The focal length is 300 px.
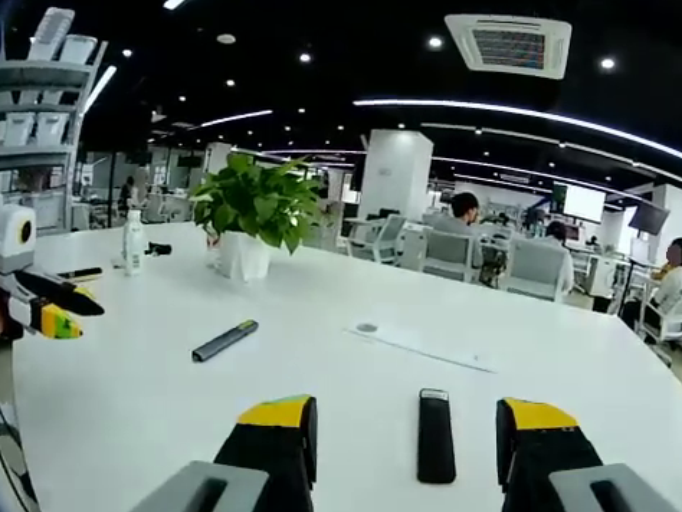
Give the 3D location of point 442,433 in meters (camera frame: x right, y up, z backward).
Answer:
(0.100, -0.190, -0.268)

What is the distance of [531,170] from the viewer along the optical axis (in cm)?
485.7

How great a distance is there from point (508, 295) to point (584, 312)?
28.5 centimetres

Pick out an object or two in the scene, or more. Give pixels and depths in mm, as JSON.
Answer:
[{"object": "table", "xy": [605, 374], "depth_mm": 370}, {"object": "remote", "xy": [435, 435], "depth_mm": 267}, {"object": "laser pointer", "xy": [225, 340], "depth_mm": 433}, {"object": "sheet", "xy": [417, 343], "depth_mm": 518}, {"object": "potted plant", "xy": [255, 212], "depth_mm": 681}]

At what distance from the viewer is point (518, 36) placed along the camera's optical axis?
5.137 feet

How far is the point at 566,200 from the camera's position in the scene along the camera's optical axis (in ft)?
8.440

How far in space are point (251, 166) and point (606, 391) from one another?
884 millimetres

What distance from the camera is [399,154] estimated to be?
16.994ft

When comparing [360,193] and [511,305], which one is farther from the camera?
[360,193]

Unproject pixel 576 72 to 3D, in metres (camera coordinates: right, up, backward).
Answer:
(2.383, 2.057, -2.057)

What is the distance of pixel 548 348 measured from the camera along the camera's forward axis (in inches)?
19.46

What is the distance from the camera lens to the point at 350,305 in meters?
0.686

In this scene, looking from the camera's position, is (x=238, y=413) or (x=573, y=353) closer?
(x=238, y=413)

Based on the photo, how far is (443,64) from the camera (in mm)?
2925

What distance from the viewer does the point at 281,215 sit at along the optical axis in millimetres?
723

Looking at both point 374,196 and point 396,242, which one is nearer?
point 396,242

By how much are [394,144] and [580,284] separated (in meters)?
4.327

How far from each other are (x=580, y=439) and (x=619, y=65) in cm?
351.5
